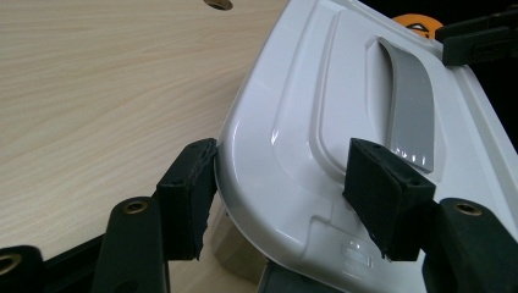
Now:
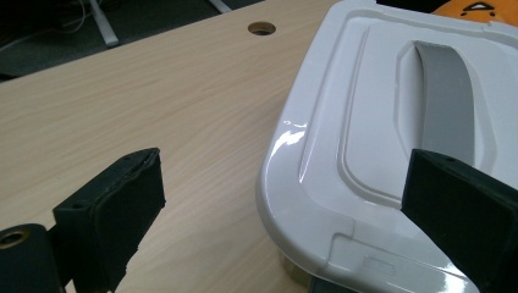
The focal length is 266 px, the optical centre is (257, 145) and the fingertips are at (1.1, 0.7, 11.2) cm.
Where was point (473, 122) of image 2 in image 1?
[433, 120]
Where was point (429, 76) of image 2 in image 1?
[395, 68]
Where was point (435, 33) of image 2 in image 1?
[394, 35]
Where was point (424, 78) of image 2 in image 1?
[392, 70]
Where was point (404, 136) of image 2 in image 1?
[373, 120]
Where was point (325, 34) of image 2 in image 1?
[298, 7]
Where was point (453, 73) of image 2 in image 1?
[417, 72]
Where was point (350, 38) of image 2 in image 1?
[321, 17]
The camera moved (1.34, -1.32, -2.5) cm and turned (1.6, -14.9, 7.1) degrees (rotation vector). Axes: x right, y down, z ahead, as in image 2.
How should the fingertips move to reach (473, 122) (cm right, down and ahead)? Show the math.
Match in image 1: (433, 120)
Lens distortion: small
Corrected for the turn = (433, 120) rotated by (-1.6, 14.9, -7.1) degrees = (549, 90)
Disparity in x = 549 - 473 = 76 px
Pixels from centre = 549 - 257 = 292 px
Depth = (focal length * move right - pixels from centre * move ahead) / disparity = (266 * 1.34 - 292 * (-2.5)) / 76 = (356.44 - (-730)) / 76 = 1086.44 / 76 = 14.3 cm
Right of the camera: about 11.8 cm
Down from the camera: about -1.3 cm
Offset = (right, down, depth) - fingertips = (11.8, -1.3, 14.3) - (1.1, 0.7, 11.2) = (10.7, -2.0, 3.1) cm
Would closing now pinch that exact spot? no
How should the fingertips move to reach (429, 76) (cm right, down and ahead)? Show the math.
Match in image 1: (395, 68)
Lens distortion: small
Corrected for the turn = (395, 68) rotated by (-1.6, 14.9, -7.1) degrees = (484, 38)
Disparity in x = 484 - 429 = 55 px
Pixels from centre = 484 - 257 = 227 px
Depth = (focal length * move right - pixels from centre * move ahead) / disparity = (266 * 1.34 - 227 * (-2.5)) / 55 = (356.44 - (-567.5)) / 55 = 923.94 / 55 = 16.8 cm
Right of the camera: about 11.0 cm
Down from the camera: about -4.5 cm
Offset = (right, down, depth) - fingertips = (11.0, -4.5, 16.8) - (1.1, 0.7, 11.2) = (9.9, -5.2, 5.6) cm
Would closing now pinch that exact spot? no
